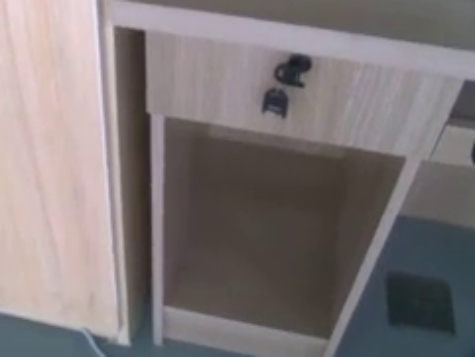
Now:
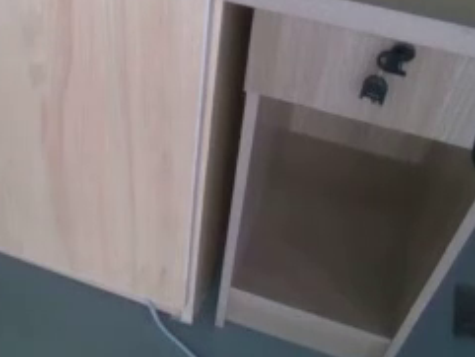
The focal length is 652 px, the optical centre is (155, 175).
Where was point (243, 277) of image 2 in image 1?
[175, 294]
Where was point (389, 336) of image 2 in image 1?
[326, 336]
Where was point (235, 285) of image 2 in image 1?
[168, 303]
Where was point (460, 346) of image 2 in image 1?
[396, 335]
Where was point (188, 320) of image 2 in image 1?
[125, 342]
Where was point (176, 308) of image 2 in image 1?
[111, 332]
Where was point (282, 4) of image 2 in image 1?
[172, 25]
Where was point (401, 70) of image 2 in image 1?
[299, 81]
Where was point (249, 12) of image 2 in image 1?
[140, 35]
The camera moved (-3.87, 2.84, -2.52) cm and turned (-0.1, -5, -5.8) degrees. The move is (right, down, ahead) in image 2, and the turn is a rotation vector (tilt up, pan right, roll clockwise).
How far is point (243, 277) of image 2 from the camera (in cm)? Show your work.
In image 1: (175, 294)
Lens distortion: small
Without the rotation = (175, 294) rotated by (0.1, 5, 5.8) degrees = (220, 298)
Parallax in x = 220 - 243 = -23 px
Pixels from centre = 220 - 155 = 65 px
Depth = (focal length * move right - pixels from centre * move ahead) / parallax = (652 * (-3.87) - 65 * (-2.52)) / (-23) = (-2523.24 - (-163.8)) / (-23) = -2359.44 / (-23) = 102.6 cm
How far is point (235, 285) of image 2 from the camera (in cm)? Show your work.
In image 1: (168, 303)
Lens distortion: small
Without the rotation = (168, 303) rotated by (0.1, 5, 5.8) degrees = (212, 306)
Parallax in x = 212 - 235 = -23 px
Pixels from centre = 212 - 155 = 57 px
Depth = (focal length * move right - pixels from centre * move ahead) / parallax = (652 * (-3.87) - 57 * (-2.52)) / (-23) = (-2523.24 - (-143.64)) / (-23) = -2379.6 / (-23) = 103.5 cm
